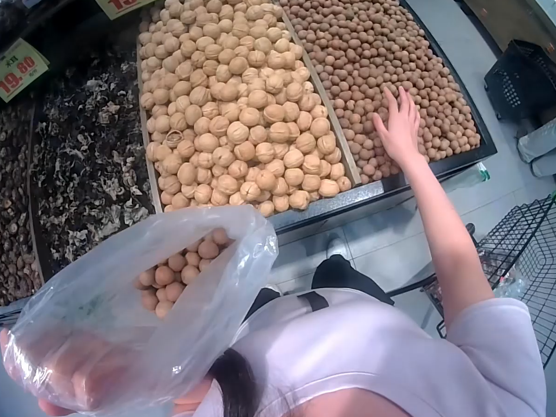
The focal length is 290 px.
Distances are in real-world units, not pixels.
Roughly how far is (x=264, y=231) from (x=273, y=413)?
0.17 m

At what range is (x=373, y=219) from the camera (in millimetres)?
1353

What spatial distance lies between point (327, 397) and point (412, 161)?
16.00 inches

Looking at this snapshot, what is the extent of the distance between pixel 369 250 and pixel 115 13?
1.37m

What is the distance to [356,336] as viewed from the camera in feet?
0.79

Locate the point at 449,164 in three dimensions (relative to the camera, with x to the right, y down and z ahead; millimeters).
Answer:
(386, -100, 554)

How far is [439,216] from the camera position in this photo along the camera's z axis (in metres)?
0.39

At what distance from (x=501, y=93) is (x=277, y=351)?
1890 millimetres

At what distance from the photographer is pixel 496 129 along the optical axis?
136.8cm

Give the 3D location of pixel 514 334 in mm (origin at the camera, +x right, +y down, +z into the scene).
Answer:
(218, 116, 176)

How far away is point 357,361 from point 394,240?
3.950ft

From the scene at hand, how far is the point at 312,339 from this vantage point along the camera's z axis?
10.12 inches

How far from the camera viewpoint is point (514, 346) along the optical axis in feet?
0.52

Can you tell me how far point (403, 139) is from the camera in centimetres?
47.8

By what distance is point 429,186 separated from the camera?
425mm

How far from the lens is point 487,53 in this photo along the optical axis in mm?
1315

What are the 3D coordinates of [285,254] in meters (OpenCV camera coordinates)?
(0.036, 0.217, 1.348)
